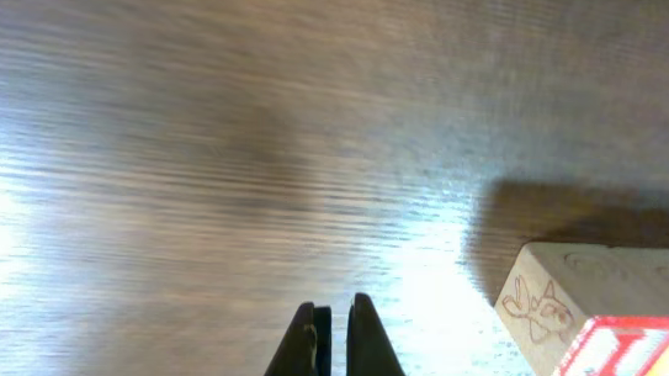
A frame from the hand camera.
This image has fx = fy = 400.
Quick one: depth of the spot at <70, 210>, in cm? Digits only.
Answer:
9.8
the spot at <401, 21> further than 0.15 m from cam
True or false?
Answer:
False.
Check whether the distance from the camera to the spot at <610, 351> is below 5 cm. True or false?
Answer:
False.
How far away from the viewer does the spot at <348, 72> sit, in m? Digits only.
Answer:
0.091
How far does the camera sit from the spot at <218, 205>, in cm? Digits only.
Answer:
10.3
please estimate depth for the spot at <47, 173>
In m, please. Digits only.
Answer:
0.093
